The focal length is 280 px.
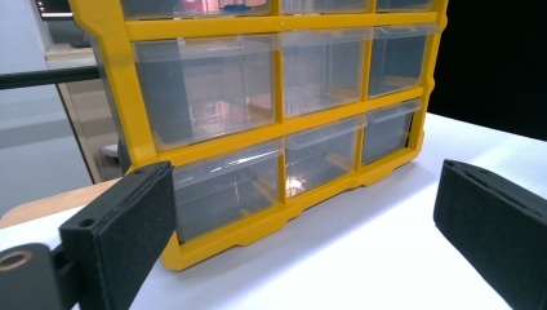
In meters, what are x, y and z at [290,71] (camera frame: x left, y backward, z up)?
(-0.016, -0.265, 0.079)

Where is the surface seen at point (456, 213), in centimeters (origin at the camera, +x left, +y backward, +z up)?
(-5.6, -8.6, -1.8)

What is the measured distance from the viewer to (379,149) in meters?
0.397

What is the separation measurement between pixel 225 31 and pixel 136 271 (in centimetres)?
18.3

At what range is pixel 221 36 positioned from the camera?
210 millimetres

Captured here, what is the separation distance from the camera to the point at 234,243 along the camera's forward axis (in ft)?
0.917

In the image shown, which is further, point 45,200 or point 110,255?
point 45,200

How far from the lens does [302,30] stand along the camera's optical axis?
248 mm

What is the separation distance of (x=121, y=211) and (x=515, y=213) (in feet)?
0.312

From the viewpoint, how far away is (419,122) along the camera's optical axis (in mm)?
410

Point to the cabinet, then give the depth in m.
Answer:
(271, 109), 0.267 m

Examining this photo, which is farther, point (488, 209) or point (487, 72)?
point (487, 72)

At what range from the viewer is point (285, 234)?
0.307m

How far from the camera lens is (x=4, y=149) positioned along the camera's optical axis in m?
1.061

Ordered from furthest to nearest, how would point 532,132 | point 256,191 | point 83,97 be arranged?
point 83,97 > point 532,132 > point 256,191

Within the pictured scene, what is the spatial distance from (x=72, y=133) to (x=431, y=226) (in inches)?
52.99

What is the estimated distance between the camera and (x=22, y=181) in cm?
112.2

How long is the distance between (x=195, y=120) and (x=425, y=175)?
34.2cm
